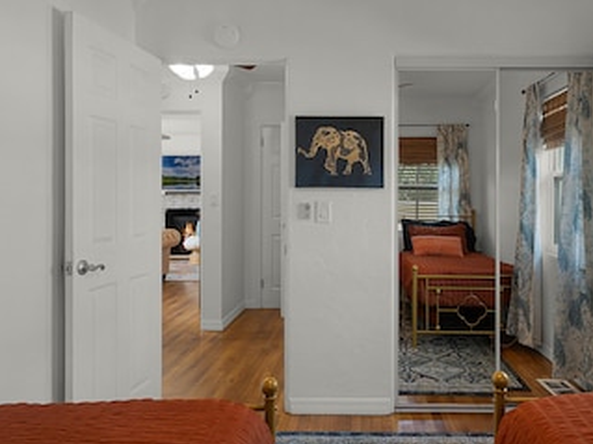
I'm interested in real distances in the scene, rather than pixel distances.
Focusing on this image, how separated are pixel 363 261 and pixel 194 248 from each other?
241 inches

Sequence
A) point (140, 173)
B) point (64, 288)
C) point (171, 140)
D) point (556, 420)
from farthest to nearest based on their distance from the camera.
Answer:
point (171, 140)
point (140, 173)
point (64, 288)
point (556, 420)

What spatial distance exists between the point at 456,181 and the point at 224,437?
2.19 metres

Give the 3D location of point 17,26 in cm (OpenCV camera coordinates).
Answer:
(-110, -79, 214)

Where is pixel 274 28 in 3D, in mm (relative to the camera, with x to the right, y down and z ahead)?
(-122, -1157, 3011)

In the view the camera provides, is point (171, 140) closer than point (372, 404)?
No

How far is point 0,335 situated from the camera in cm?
210

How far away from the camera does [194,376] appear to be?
3.77 meters

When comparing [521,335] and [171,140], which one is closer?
[521,335]

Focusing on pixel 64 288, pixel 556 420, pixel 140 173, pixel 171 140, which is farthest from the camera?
pixel 171 140

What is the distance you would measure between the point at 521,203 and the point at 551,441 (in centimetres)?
195

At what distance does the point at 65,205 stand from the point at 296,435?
1.62 m

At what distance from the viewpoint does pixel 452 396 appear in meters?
3.05

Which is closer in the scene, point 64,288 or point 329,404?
point 64,288

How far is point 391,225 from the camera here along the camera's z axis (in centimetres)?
296

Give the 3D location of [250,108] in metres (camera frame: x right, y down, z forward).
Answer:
(-0.49, -1.27, 5.68)

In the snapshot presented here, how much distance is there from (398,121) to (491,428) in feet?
5.96

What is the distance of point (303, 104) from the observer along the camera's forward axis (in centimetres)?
299

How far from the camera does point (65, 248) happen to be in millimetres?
2357

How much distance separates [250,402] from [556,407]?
217cm

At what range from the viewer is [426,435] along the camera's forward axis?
2689 millimetres

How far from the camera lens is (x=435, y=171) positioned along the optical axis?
3.05 meters

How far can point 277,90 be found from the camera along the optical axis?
5.53 m
